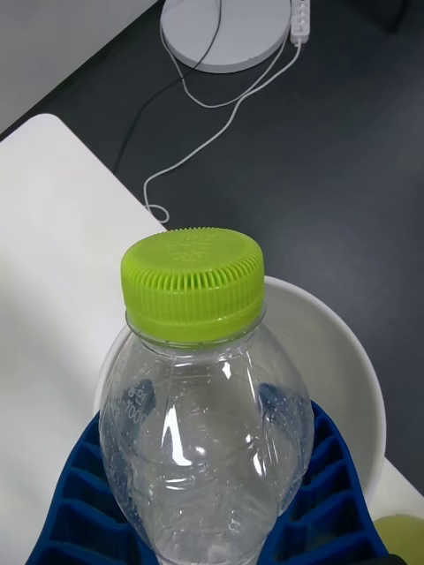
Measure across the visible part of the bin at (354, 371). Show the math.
True size ~ 13.6 cm
Edge pixels: (283, 281), (384, 458)
Apparent size = sqrt((384 - 283)**2 + (458 - 281)**2) = 204 px
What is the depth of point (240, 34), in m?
1.465
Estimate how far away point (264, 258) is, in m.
1.260
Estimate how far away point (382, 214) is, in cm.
125.2
